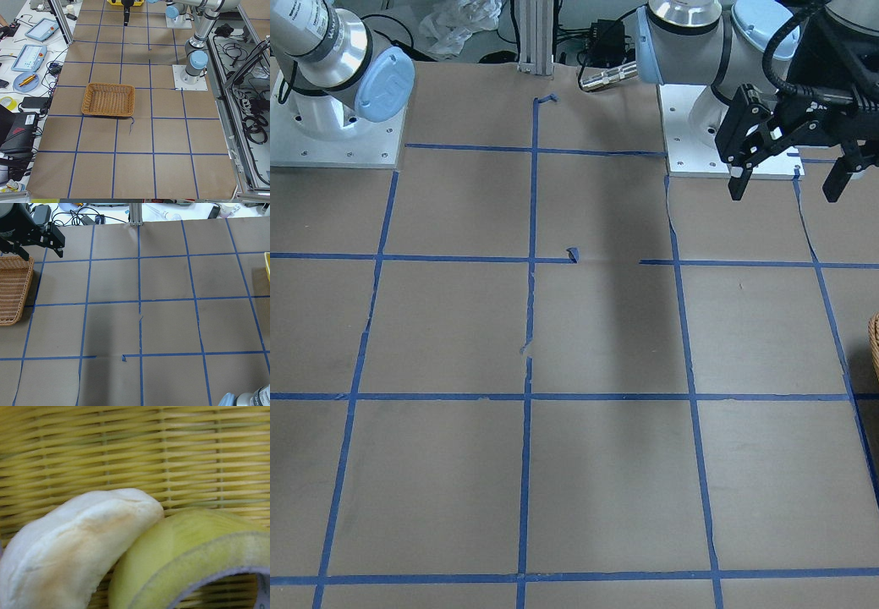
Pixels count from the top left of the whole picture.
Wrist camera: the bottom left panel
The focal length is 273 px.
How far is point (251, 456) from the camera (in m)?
0.159
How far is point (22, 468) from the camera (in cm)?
16.0
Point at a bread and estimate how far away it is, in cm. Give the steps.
Location: (58, 566)
Opposite edges: (20, 530), (96, 587)
Apparent size = sqrt((96 - 20)^2 + (587 - 530)^2) = 95 px
Physical size ≈ 4.9 cm
Distance from the camera = focal length * physical size / apparent size = 273 * 4.9 / 95 = 14.1 cm
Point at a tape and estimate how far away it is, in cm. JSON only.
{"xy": [175, 560], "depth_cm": 11.1}
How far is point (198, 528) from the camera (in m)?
0.125
